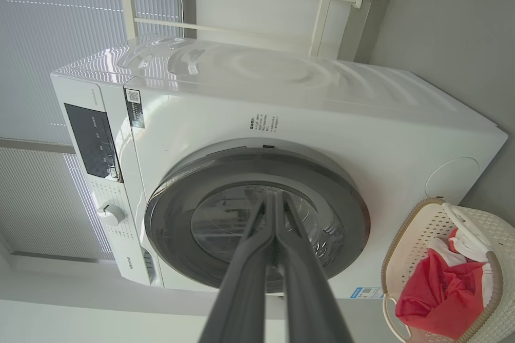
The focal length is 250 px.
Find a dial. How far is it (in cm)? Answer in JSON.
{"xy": [111, 213], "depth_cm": 54.6}
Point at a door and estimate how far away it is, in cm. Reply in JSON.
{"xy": [179, 205], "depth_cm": 47.9}
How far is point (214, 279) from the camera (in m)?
0.63
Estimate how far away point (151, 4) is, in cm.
111.5
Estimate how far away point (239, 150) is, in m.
0.41
